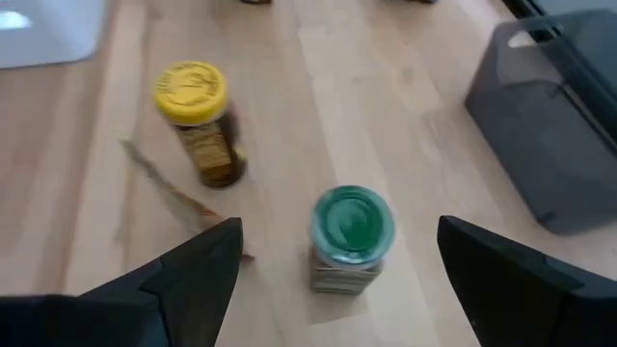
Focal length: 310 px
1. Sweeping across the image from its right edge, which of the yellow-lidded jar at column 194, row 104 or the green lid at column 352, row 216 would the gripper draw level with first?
the green lid
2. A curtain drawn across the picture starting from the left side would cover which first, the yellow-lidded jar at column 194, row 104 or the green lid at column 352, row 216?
the yellow-lidded jar
